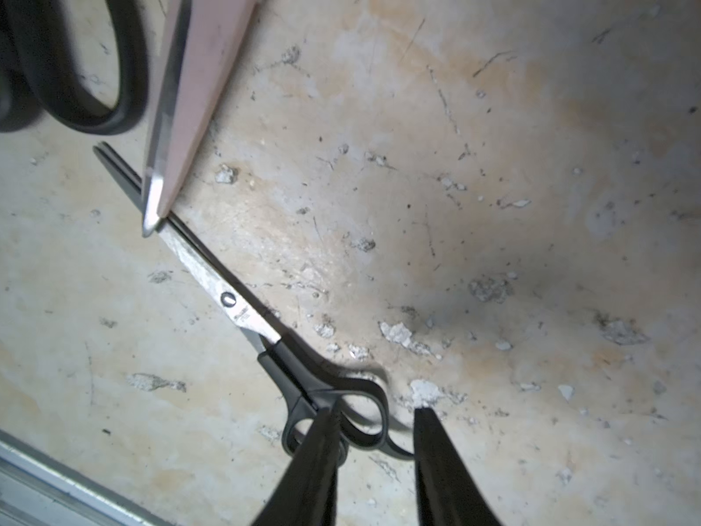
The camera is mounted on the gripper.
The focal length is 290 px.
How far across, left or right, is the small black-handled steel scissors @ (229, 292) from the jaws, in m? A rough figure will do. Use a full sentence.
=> The left/right displacement of the small black-handled steel scissors @ (229, 292) relative to the tool tip is 0.06 meters to the left.
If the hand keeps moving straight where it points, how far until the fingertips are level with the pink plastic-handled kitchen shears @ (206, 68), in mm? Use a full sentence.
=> The along-axis distance from the fingertips to the pink plastic-handled kitchen shears @ (206, 68) works out to 42 millimeters.
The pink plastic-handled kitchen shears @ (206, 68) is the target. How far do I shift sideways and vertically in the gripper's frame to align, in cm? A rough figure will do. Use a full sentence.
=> The in-plane displacement from the gripper axis to the pink plastic-handled kitchen shears @ (206, 68) amounts to 5 centimeters to the left and 10 centimeters up.
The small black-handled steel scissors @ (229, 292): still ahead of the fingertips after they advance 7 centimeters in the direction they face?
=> no
